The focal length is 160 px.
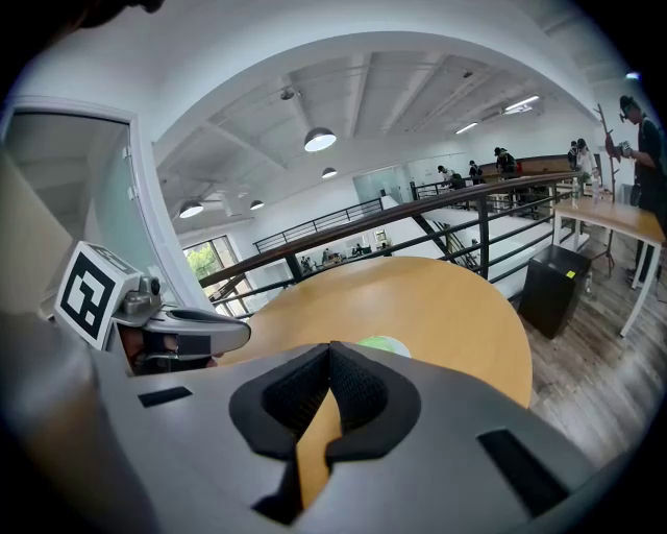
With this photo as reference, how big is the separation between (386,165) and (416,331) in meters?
6.855

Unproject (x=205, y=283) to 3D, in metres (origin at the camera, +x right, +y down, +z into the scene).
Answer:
(-0.989, 0.150, 1.030)

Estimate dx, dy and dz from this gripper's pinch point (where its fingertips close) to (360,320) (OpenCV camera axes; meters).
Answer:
(0.095, 0.128, 0.374)

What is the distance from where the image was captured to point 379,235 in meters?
5.547

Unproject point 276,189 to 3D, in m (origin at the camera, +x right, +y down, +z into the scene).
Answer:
(-2.214, -2.976, 5.717)

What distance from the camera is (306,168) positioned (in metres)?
5.459

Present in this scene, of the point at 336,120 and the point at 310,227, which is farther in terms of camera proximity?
the point at 310,227

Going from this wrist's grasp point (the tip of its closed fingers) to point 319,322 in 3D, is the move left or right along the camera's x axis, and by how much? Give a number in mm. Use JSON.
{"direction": "left", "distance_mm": 39}

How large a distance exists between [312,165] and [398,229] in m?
4.055

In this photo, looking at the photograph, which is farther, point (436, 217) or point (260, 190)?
point (260, 190)

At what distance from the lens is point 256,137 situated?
3230 millimetres

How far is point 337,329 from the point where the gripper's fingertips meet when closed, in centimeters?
40.6

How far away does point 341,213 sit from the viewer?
609.6cm

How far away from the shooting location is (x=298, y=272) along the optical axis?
101.4 cm

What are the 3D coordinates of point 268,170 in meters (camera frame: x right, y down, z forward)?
(-2.372, -3.470, 5.092)

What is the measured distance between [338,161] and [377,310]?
6415mm

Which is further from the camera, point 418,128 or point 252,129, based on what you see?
point 418,128

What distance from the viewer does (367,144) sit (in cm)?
514.1

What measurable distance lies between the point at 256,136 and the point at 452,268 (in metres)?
4.925

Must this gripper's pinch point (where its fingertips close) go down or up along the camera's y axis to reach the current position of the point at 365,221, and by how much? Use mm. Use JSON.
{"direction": "up", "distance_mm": 305}

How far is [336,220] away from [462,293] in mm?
6065

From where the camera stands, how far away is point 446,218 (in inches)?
170.95

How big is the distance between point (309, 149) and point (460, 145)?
711.8 centimetres

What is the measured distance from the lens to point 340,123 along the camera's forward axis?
4.053 meters

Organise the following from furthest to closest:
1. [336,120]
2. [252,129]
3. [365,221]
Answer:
1. [336,120]
2. [252,129]
3. [365,221]

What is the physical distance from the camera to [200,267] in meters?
4.672

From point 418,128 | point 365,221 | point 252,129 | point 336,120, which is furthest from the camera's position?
point 418,128
